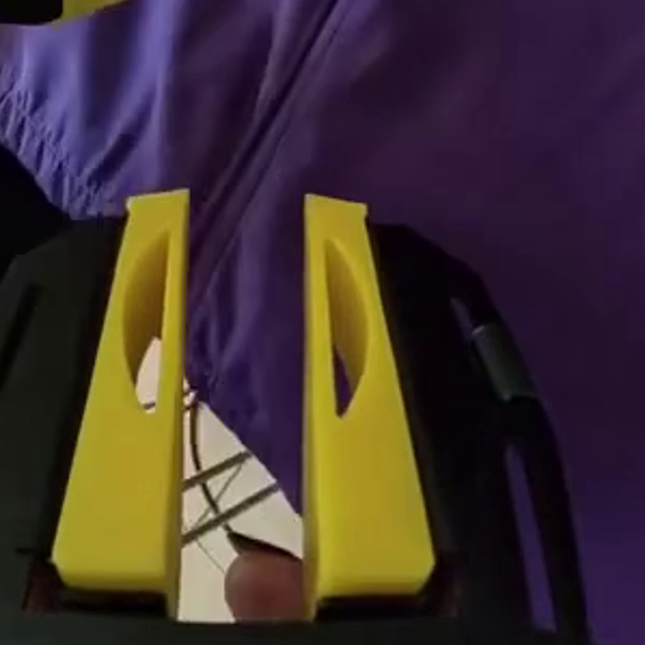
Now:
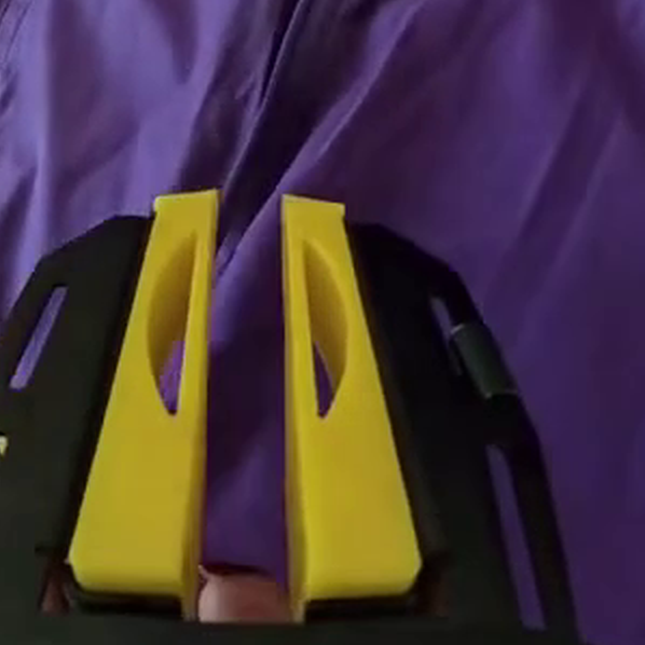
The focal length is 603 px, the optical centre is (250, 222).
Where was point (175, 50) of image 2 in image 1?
out of view
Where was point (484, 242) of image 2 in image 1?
out of view
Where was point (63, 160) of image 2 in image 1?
out of view
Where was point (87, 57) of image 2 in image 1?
out of view
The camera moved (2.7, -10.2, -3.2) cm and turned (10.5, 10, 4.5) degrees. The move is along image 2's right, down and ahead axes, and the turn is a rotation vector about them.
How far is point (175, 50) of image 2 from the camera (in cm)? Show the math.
In image 1: out of view, so can't triangulate
Estimated depth ≈ 28.7 cm
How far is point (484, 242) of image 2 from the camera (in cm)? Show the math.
In image 1: out of view, so can't triangulate
Estimated depth ≈ 20.7 cm
